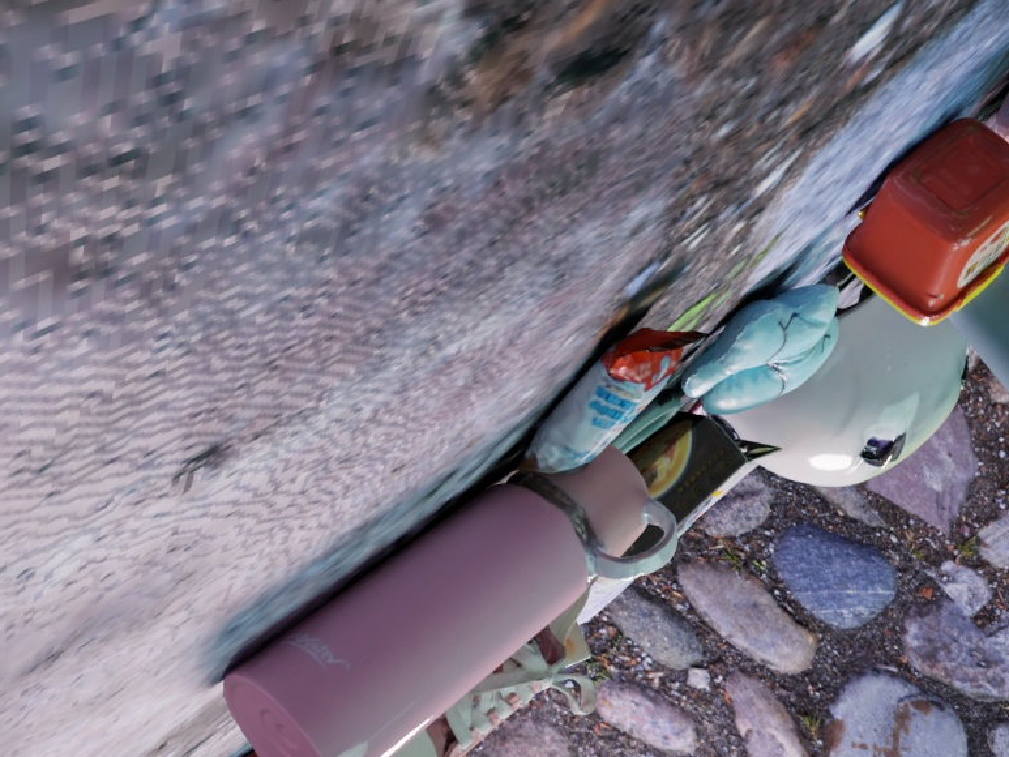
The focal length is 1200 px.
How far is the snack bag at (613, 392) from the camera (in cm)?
49.0
